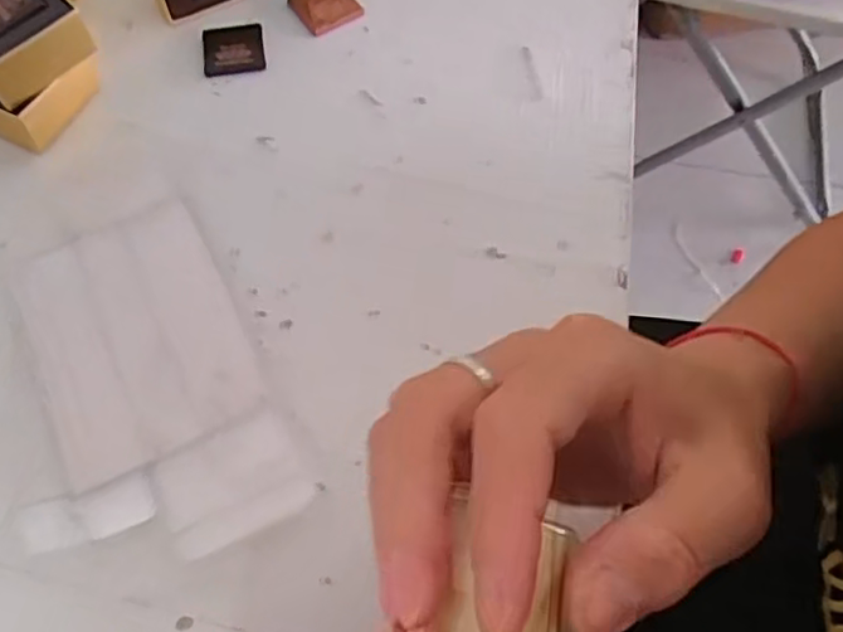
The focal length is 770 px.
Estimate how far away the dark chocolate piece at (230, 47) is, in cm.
42.6
